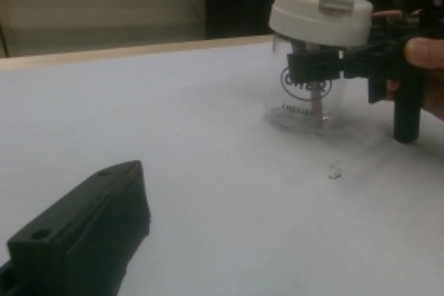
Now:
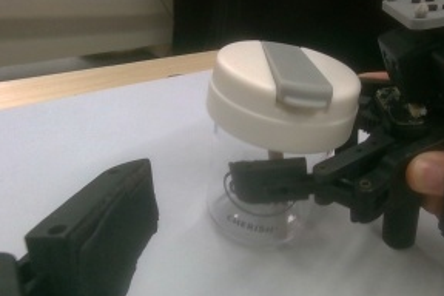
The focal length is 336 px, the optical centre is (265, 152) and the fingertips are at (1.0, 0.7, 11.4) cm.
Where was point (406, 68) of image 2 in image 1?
out of view
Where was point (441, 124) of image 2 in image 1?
[428, 26]
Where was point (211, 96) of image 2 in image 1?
[274, 13]
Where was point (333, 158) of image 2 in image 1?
[356, 48]
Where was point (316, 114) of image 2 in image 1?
[344, 17]
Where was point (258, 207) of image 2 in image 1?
[304, 91]
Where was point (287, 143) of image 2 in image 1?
[325, 37]
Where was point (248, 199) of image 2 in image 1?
[299, 80]
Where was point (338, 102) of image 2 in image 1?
[357, 10]
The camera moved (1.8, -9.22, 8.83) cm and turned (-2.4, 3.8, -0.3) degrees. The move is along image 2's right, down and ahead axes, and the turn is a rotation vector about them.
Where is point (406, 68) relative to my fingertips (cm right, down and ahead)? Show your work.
In image 1: out of view, so can't triangulate
Estimated depth ≈ 15.9 cm
Right of the camera = (x - centre x) * depth / focal length = (406 - 265) * 15.9 / 336 = 6.7 cm
Down from the camera = (y - centre y) * depth / focal length = (68 - 152) * 15.9 / 336 = -4.0 cm
Offset = (right, down, depth) - fingertips = (6.7, -4.0, 15.9) - (1.0, 0.7, 11.4) = (5.7, -4.7, 4.5) cm
Between the fingers? no
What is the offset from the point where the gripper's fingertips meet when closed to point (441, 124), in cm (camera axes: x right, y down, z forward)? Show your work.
In image 1: (428, 26)
Lens distortion: small
Corrected for the turn = (428, 26) rotated by (2.4, -3.8, 0.3) degrees = (404, 14)
Parallax in y = 14 - 124 = -110 px
Pixels from centre = 14 - 152 = -138 px
Depth = (focal length * move down - pixels from centre * move ahead) / parallax = (336 * (-9.22) - (-138) * 8.83) / (-110) = (-3097.92 - (-1218.54)) / (-110) = -1879.38 / (-110) = 17.1 cm
Right of the camera = (x - centre x) * depth / focal length = (441 - 265) * 17.1 / 336 = 9.0 cm
Down from the camera = (y - centre y) * depth / focal length = (124 - 152) * 17.1 / 336 = -1.4 cm
Offset = (right, down, depth) - fingertips = (9.0, -1.4, 17.1) - (1.0, 0.7, 11.4) = (8.0, -2.1, 5.7) cm
Between the fingers? no
